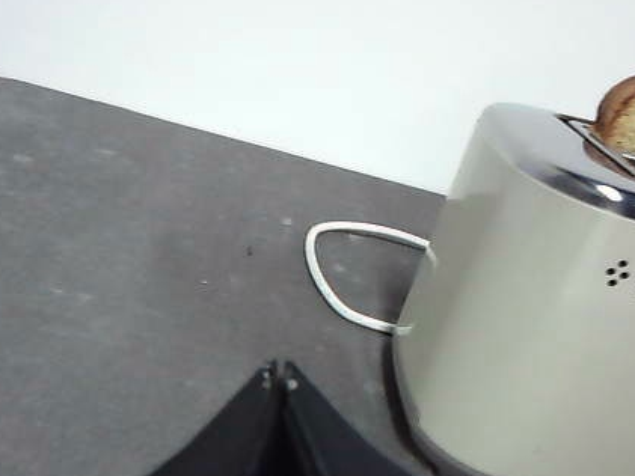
Along the camera's viewing axis, the spot at pixel (483, 442) is 34.5 cm out.
From the look of it, the toaster at (584, 338) is 31.3 cm from the camera.
Straight-line distance, the spot at pixel (100, 425) to the toaster at (584, 338): 23.2 cm.
The spot at pixel (252, 357) has a depth from the camera of 42.0 cm.
The distance between the camera and the spot at pixel (100, 425) comes out to 33.3 cm.
The spot at pixel (349, 294) is more remote from the camera than the spot at pixel (625, 295) by 22.5 cm.
The spot at pixel (279, 422) is at a depth of 11.0 cm.
The depth of the spot at pixel (214, 163) is 70.1 cm.
